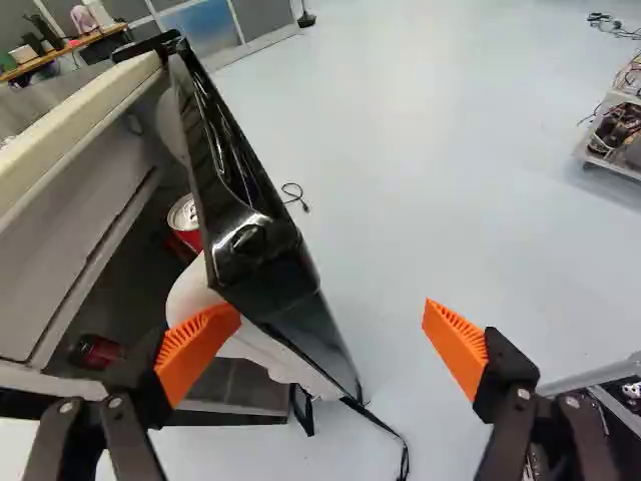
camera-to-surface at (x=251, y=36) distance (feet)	10
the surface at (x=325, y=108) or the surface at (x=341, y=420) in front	surface at (x=341, y=420)
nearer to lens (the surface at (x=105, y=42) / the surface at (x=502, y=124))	surface at (x=502, y=124)
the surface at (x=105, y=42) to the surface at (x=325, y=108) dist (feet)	7
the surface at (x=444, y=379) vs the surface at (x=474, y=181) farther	surface at (x=474, y=181)
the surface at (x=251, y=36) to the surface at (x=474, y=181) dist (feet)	12
